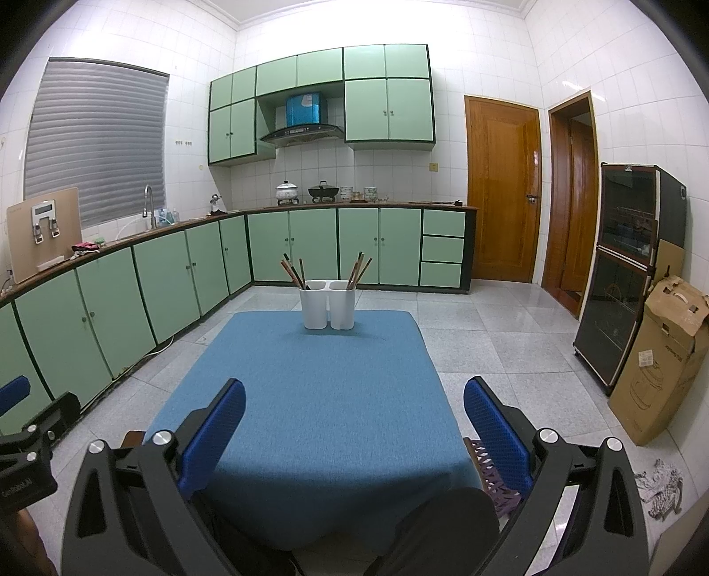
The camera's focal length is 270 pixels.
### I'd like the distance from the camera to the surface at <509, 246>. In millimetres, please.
The surface at <509, 246> sits about 2633 millimetres away.

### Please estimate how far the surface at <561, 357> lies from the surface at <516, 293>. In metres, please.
Straight line: 1.159 metres.

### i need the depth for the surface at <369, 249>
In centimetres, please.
The surface at <369, 249> sits about 239.2 centimetres away.

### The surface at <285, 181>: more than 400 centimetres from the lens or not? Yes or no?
No

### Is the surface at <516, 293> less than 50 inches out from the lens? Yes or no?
No

